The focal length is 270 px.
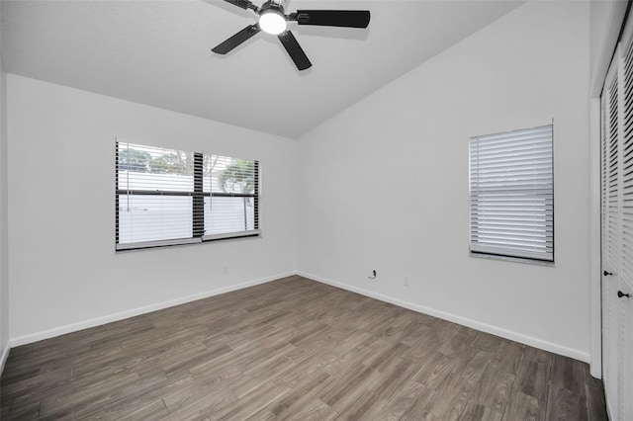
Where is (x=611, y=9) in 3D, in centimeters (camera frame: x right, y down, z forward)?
(144, -98, 131)

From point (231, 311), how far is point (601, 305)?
346cm

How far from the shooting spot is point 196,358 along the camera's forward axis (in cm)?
232

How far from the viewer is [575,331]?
2.31 meters

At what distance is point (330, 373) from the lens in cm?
211

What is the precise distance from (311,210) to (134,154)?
2669 millimetres

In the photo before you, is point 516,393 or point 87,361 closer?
point 516,393

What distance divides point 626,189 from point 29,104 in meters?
4.49

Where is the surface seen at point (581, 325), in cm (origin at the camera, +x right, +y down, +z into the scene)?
(226, 98, 228)

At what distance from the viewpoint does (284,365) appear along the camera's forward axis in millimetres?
2215

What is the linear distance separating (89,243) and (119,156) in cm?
101

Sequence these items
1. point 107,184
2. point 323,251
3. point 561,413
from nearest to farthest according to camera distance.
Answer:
point 561,413 < point 107,184 < point 323,251

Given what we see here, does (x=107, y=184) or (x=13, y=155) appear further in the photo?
(x=107, y=184)

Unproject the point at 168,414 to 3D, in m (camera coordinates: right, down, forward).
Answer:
(-0.93, 1.29, 1.68)

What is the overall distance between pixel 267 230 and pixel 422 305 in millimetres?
2636

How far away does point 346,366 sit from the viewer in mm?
2195

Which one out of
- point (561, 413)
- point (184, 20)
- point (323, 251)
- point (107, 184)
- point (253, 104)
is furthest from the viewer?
point (323, 251)

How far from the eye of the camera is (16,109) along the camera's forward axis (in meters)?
2.46

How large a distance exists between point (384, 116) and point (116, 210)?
11.5 ft

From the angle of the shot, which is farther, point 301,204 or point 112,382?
point 301,204

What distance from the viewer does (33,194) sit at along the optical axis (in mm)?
2547

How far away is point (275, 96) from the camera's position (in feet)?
11.5

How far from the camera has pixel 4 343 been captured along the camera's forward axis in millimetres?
2270
